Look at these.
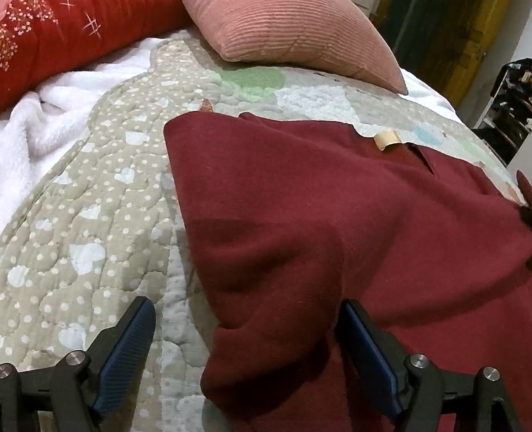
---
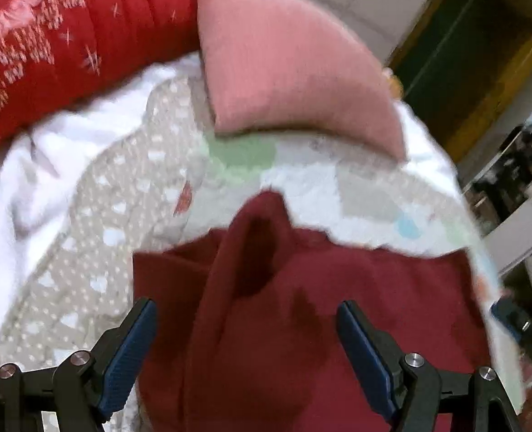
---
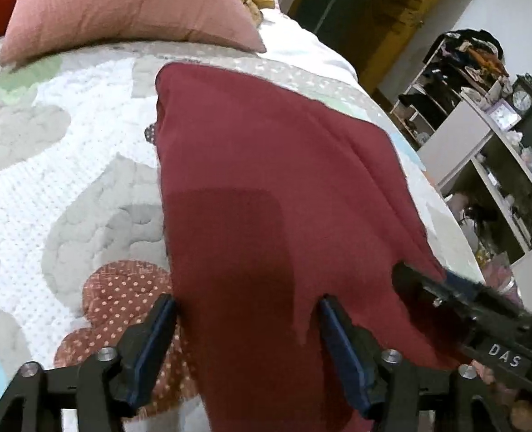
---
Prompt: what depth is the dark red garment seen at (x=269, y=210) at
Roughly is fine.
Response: Around 5 in

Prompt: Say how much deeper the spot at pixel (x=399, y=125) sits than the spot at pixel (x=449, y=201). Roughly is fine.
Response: Around 26 in

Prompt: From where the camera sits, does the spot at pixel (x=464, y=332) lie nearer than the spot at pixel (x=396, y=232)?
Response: Yes

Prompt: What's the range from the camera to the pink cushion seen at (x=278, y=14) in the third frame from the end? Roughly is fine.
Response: Around 11 in

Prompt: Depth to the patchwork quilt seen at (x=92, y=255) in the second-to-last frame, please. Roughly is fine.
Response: Around 7 in

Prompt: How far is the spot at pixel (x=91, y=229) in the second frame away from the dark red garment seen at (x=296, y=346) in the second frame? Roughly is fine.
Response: Around 7 in

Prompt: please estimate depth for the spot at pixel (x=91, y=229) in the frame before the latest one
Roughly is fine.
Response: Around 7 in

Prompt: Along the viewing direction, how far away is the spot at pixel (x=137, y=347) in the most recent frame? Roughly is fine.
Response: Around 3 in

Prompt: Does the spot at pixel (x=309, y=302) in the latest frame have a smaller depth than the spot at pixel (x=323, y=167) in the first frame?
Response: Yes

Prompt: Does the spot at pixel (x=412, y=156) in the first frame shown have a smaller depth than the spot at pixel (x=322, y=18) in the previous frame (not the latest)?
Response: Yes

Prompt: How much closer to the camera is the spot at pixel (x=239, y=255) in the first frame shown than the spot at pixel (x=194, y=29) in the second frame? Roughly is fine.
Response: 11 in

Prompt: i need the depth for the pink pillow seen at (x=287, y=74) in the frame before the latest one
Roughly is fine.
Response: Around 11 in

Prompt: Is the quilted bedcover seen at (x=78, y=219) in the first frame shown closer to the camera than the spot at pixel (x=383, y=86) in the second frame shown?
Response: Yes

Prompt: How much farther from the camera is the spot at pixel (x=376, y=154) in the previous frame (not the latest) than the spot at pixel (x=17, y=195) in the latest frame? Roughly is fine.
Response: 13 in

